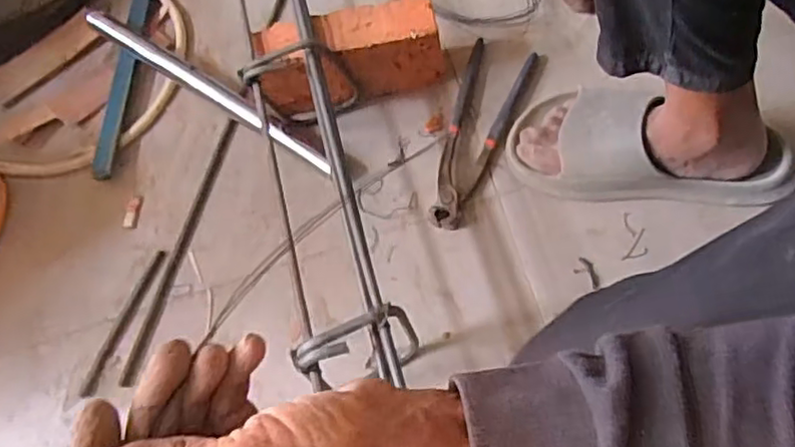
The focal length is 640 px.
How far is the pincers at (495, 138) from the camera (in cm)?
68.8
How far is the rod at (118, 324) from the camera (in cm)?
61.4
